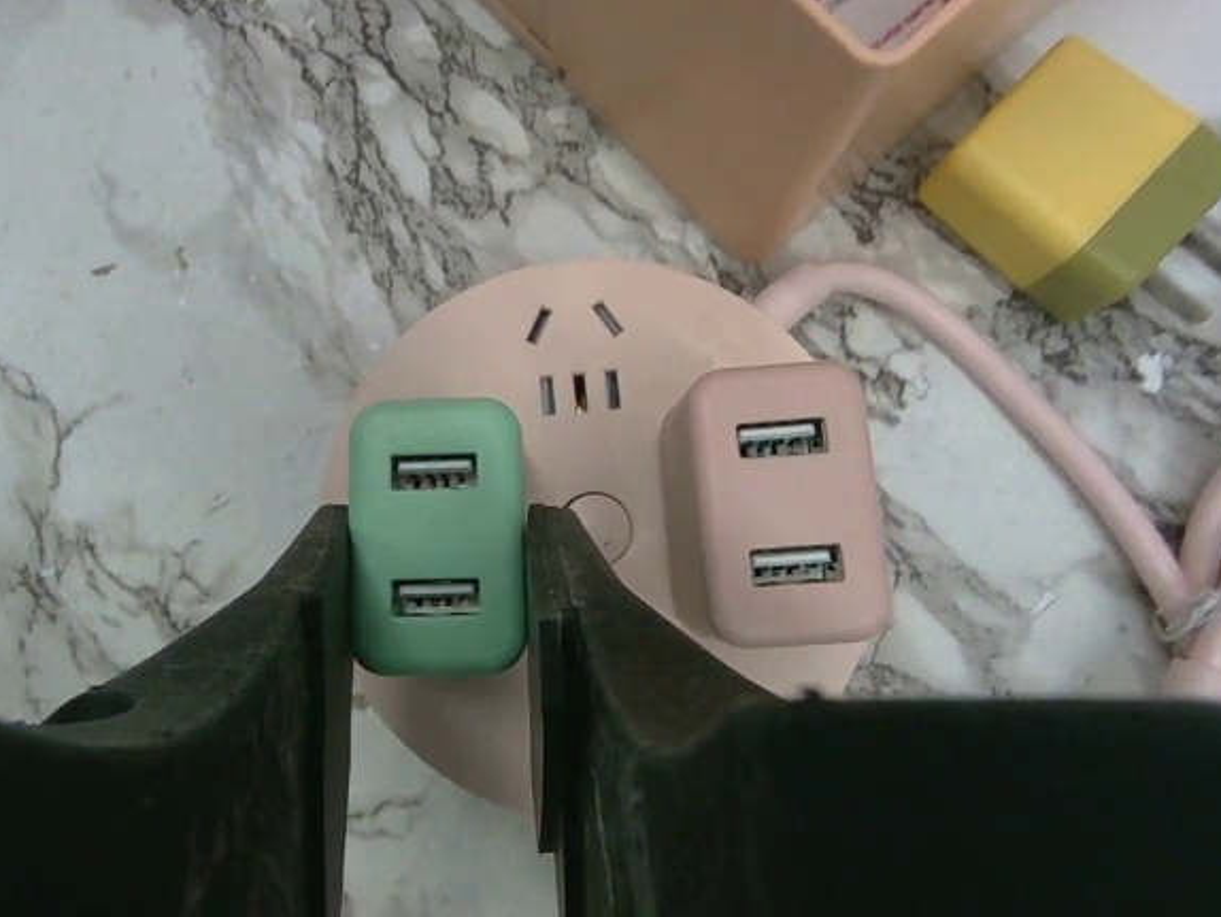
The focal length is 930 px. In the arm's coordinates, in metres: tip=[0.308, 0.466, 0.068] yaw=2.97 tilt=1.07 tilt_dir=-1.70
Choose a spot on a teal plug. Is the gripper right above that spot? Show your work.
Teal plug: at (430, 447)
Where the gripper would land: (449, 526)
Gap right in the picture ≈ -0.001 m
Gap up in the picture ≈ 0.010 m
Picture right, in the arm's axes = (cos(yaw), sin(yaw)) = (cos(2.97), sin(2.97)) = (-0.985, 0.171)
Picture up, in the arm's axes = (-sin(yaw), cos(yaw)) = (-0.171, -0.985)
Move = gap right × picture right + gap up × picture up = -0.001 × (-0.985, 0.171) + 0.010 × (-0.171, -0.985) = (-0.001, -0.010) m
New position = tip + move = (0.308, 0.466) + (-0.001, -0.010) = (0.307, 0.456) m
Length of the move = √((-0.001)² + (-0.010)²) = 0.010 m
Lined up (within 0.02 m)? 0.010 < 0.02, so yes
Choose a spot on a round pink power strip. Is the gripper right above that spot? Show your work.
Round pink power strip: at (581, 341)
Where the gripper would land: (449, 526)
Gap right in the picture ≈ 0.022 m
Gap up in the picture ≈ 0.036 m
Picture right, in the arm's axes = (cos(yaw), sin(yaw)) = (cos(2.97), sin(2.97)) = (-0.985, 0.171)
Picture up, in the arm's axes = (-sin(yaw), cos(yaw)) = (-0.171, -0.985)
Move = gap right × picture right + gap up × picture up = 0.022 × (-0.985, 0.171) + 0.036 × (-0.171, -0.985) = (-0.028, -0.032) m
New position = tip + move = (0.308, 0.466) + (-0.028, -0.032) = (0.280, 0.434) m
Length of the move = √((-0.028)² + (-0.032)²) = 0.043 m
Lined up (within 0.02 m)? 0.043 ≥ 0.02, so no
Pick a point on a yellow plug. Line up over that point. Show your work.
Yellow plug: at (1083, 181)
Where the gripper would land: (449, 526)
Gap right in the picture ≈ 0.123 m
Gap up in the picture ≈ 0.068 m
Picture right, in the arm's axes = (cos(yaw), sin(yaw)) = (cos(2.97), sin(2.97)) = (-0.985, 0.171)
Picture up, in the arm's axes = (-sin(yaw), cos(yaw)) = (-0.171, -0.985)
Move = gap right × picture right + gap up × picture up = 0.123 × (-0.985, 0.171) + 0.068 × (-0.171, -0.985) = (-0.133, -0.046) m
New position = tip + move = (0.308, 0.466) + (-0.133, -0.046) = (0.175, 0.420) m
Length of the move = √((-0.133)² + (-0.046)²) = 0.141 m
Lined up before moving (within 0.02 m)? 0.141 ≥ 0.02, so no
